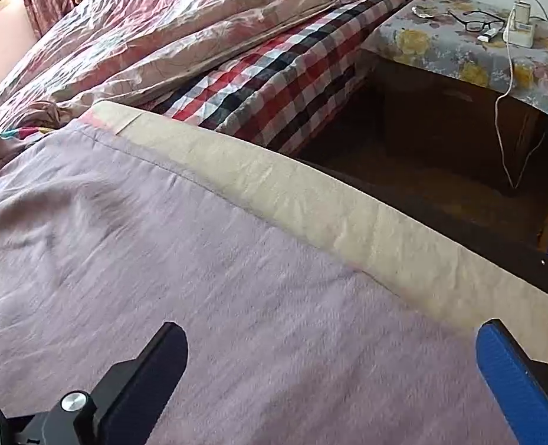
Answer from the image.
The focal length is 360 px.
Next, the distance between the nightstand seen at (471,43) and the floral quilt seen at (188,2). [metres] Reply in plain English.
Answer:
Estimated: 0.830 m.
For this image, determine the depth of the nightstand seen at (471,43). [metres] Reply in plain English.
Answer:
Its depth is about 0.685 m.
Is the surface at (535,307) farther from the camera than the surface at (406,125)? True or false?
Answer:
false
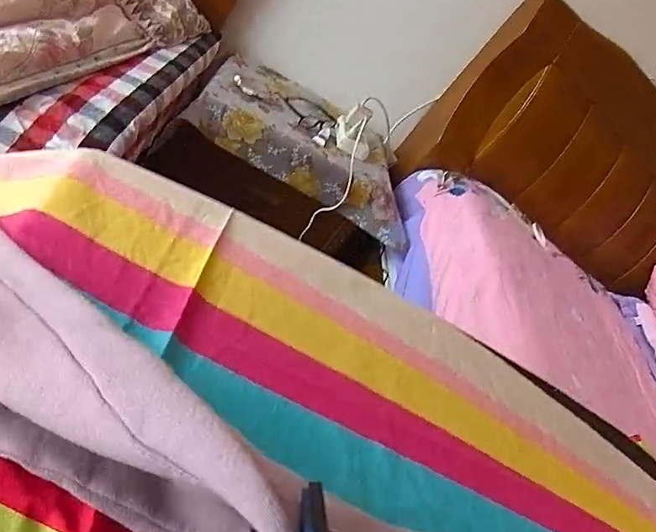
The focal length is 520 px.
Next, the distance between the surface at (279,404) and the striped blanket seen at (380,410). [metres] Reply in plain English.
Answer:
Estimated: 0.080 m.
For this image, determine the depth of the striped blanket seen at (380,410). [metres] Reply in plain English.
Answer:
Its depth is about 0.337 m.
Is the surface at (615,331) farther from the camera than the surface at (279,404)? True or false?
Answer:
true
